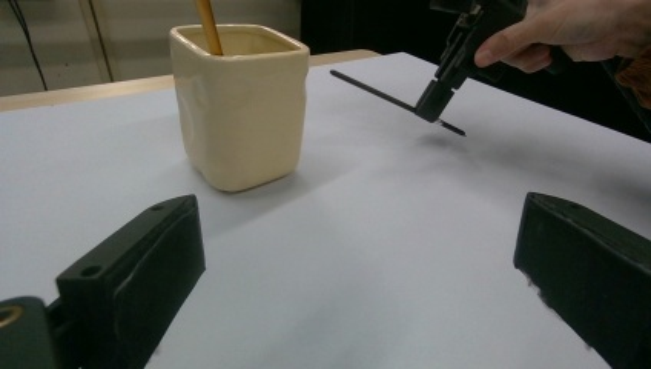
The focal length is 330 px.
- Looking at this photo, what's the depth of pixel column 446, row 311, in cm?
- Approximately 20.7 cm.
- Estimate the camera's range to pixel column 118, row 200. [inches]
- Approximately 9.8 in.
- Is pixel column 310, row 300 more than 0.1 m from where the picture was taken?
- Yes.
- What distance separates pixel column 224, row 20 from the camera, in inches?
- Approximately 58.6 in.
